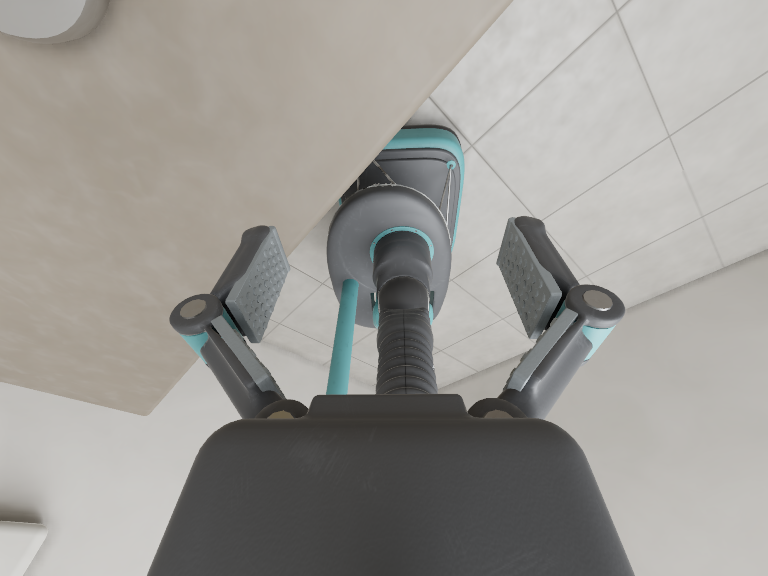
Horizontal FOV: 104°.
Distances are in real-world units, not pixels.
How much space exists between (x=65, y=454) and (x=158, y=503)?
1.244 ft

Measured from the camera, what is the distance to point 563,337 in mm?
82

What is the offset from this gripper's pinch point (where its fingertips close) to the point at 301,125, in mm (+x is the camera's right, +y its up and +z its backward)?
(-80, 133, -149)

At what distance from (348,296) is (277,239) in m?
0.74

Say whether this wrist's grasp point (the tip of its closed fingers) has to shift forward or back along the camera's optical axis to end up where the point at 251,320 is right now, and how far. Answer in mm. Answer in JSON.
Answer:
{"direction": "back", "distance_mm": 27}

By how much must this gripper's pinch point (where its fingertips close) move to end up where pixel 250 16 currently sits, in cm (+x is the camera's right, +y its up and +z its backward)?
(-10.4, 18.6, -9.5)

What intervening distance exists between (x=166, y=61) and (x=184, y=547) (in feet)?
1.12

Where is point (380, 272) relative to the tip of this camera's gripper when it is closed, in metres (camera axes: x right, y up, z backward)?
(-0.011, 0.018, -0.600)

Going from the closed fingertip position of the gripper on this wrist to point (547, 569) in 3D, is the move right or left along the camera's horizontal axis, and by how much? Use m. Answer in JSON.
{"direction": "right", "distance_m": 0.019}

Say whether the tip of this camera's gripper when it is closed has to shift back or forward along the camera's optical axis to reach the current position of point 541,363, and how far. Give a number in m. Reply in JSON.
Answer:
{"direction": "back", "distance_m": 0.058}

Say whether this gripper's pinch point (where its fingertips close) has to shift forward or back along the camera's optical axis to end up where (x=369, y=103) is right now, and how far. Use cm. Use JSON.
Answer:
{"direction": "forward", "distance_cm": 13.5}

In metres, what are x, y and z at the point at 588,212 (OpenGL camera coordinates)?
(0.808, 0.298, -1.197)

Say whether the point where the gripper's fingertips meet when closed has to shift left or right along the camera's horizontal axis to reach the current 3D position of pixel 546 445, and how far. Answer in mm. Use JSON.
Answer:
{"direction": "right", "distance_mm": 24}

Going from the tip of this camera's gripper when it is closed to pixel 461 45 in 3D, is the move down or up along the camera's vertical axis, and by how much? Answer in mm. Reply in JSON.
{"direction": "up", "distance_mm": 173}

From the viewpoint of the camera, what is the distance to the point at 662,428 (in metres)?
1.29

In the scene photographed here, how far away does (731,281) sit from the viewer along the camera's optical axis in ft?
4.43

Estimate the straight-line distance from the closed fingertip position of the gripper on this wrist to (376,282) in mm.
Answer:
625

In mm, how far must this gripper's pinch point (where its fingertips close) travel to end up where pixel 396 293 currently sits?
523

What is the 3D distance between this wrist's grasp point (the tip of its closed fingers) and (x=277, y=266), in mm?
50

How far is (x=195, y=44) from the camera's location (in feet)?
0.79
